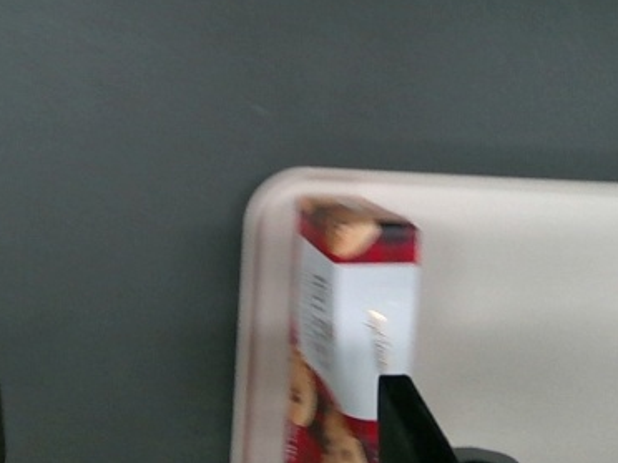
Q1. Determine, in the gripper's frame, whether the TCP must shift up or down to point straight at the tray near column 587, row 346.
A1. down

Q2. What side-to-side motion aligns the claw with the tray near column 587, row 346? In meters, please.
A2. 0.207m right

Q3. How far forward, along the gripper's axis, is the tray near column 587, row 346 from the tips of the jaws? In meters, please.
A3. 0.176m

